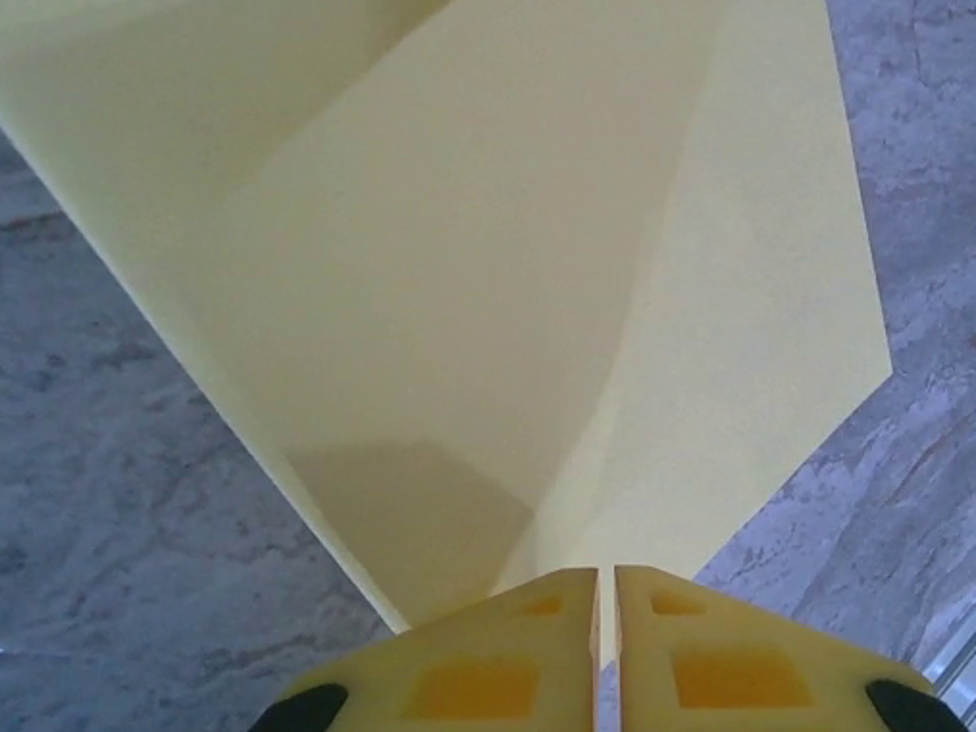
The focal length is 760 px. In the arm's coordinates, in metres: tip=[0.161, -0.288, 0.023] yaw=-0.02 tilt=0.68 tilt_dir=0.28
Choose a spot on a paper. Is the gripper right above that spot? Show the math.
Paper: at (470, 183)
Where the gripper would land: (547, 564)
Offset right in the picture ≈ -0.010 m
Offset up in the picture ≈ 0.052 m
Picture right, in the arm's axes = (cos(yaw), sin(yaw)) = (cos(-0.02), sin(-0.02)) = (1.000, -0.020)
Picture up, in the arm's axes = (-sin(yaw), cos(yaw)) = (0.020, 1.000)
Move = offset right × picture right + offset up × picture up = -0.010 × (1.000, -0.020) + 0.052 × (0.020, 1.000) = (-0.009, 0.052) m
Goal = tip + move = (0.161, -0.288) + (-0.009, 0.052) = (0.152, -0.236) m
Length of the move = √((-0.009)² + 0.052²) = 0.053 m
Lined up (within 0.02 m)? 0.053 ≥ 0.02, so no
